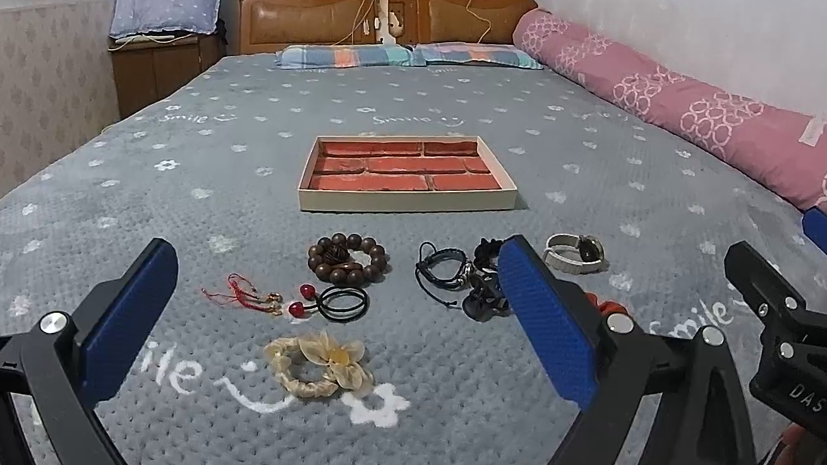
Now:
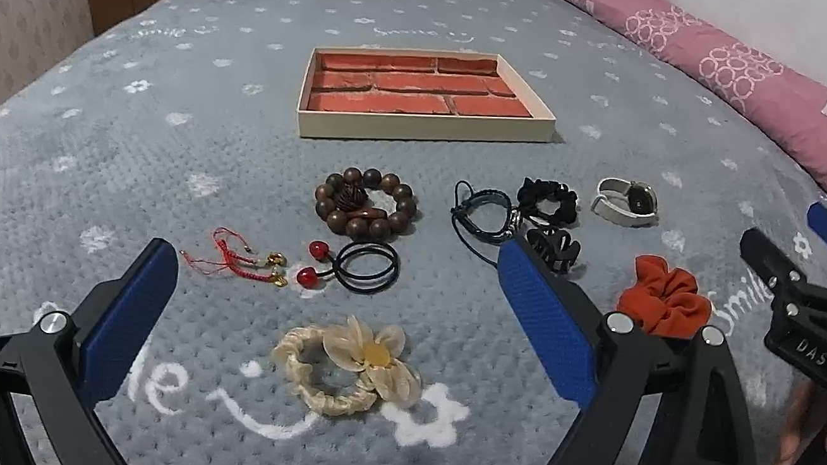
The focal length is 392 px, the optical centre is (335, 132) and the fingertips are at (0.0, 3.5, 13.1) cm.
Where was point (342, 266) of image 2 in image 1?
[324, 303]
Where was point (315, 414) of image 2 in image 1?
[292, 396]
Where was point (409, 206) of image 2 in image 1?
[381, 261]
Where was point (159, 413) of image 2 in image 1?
[178, 393]
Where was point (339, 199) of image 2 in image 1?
[326, 256]
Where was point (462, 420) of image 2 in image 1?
[402, 409]
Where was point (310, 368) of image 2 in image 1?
[290, 362]
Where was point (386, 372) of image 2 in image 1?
[344, 367]
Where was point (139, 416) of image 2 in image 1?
[162, 394]
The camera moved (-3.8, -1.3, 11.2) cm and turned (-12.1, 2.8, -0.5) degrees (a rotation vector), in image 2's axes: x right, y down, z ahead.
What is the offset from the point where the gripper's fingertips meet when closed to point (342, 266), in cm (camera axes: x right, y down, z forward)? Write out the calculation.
Match in image 1: (324, 303)
Lens distortion: too large to triangulate
Estimated depth ≈ 30.8 cm
Right of the camera ≈ 0.6 cm
Down from the camera ≈ 11.0 cm
Offset = (right, down, depth) - fingertips = (0.6, 11.0, 30.8) - (0.0, 3.5, 13.1) = (0.6, 7.5, 17.7) cm
Between the fingers? no
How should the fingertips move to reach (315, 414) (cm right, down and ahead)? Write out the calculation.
Match in image 1: (292, 396)
Lens distortion: noticeable, but triangulation still works here
With the camera's turn undone = (292, 396) rotated by (12.1, -2.8, 0.5) degrees = (276, 290)
Shift in y = 290 - 414 = -124 px
Pixels from centre = 290 - 132 = 158 px
Depth = (focal length · move down - pixels from centre · move ahead) / shift = (392 · (-1.3) - 158 · 11.2) / (-124) = (-509.6 - 1769.6) / (-124) = -2279.2 / (-124) = 18.4 cm
Right of the camera ≈ -1.1 cm
Down from the camera ≈ 16.4 cm
Offset = (right, down, depth) - fingertips = (-1.1, 16.4, 18.4) - (0.0, 3.5, 13.1) = (-1.1, 12.9, 5.3) cm
Between the fingers? no
